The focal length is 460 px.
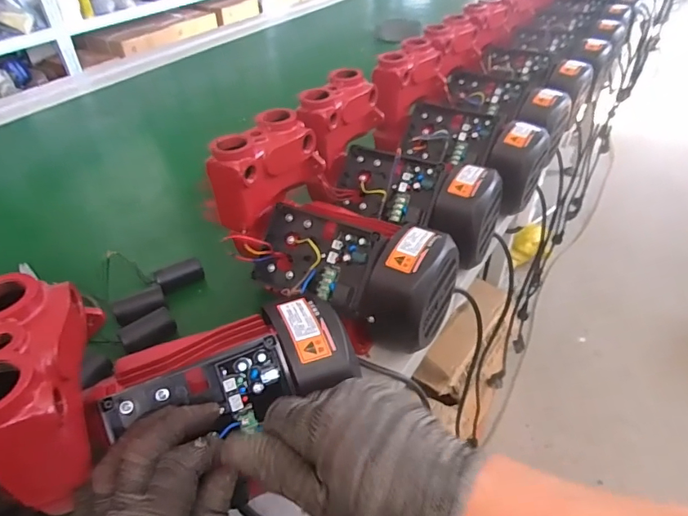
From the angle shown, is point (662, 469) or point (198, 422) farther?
point (662, 469)

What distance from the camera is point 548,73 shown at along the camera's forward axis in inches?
31.22

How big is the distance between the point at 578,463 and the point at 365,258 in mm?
1022

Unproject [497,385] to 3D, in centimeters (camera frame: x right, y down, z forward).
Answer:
(35.7, 29.8, 107.8)

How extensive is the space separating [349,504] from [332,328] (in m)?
0.15

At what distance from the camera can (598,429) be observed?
1200mm

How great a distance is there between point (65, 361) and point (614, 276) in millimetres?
1598

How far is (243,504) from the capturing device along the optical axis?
1.117 feet

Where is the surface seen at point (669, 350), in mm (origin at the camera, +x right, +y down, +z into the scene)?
(959, 273, 1360)

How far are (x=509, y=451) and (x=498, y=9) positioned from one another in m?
0.99

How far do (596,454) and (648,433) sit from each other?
172mm

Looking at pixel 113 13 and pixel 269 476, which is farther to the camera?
pixel 113 13

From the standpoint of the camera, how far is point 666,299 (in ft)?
4.79

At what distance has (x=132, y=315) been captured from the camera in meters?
0.54

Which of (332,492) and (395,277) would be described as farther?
(395,277)

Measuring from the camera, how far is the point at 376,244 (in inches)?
17.12

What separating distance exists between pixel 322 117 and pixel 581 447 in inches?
43.25

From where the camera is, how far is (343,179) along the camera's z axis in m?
0.57

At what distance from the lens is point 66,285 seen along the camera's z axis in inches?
12.36

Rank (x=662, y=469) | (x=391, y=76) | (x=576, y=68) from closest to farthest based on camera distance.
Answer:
(x=391, y=76) < (x=576, y=68) < (x=662, y=469)

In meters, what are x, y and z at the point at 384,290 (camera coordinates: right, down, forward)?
(0.038, 0.030, 0.430)

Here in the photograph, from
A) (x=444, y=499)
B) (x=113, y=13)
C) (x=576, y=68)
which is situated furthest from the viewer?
(x=113, y=13)

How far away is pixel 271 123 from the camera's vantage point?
0.47m
